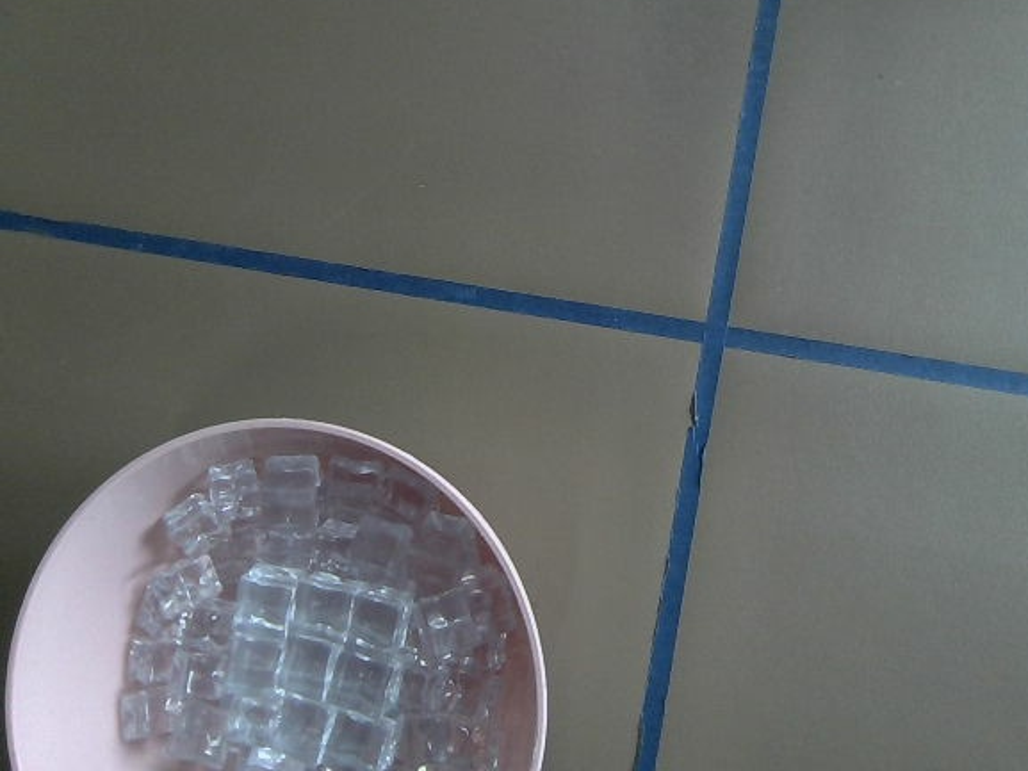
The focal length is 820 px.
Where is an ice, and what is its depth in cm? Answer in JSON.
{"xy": [196, 526], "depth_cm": 34.9}
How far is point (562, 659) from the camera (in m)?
0.386
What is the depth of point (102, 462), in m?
0.408
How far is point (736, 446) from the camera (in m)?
0.387
